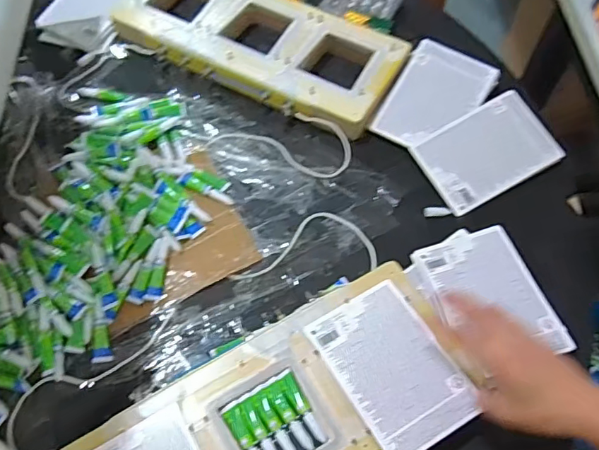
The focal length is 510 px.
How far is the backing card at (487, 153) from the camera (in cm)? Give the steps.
Edges: (432, 185), (541, 121)
Physical span: about 16.7 cm
Span in the image = sqrt((541 - 432)^2 + (185 - 121)^2) = 126 px
Distance from the camera = focal length * physical span / span in the image = 510 * 16.7 / 126 = 67.6 cm
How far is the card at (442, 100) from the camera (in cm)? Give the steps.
Edges: (463, 54), (407, 148)
Physical span: about 15.1 cm
Span in the image = sqrt((463 - 407)^2 + (148 - 54)^2) = 109 px
Distance from the camera = focal length * physical span / span in the image = 510 * 15.1 / 109 = 70.7 cm
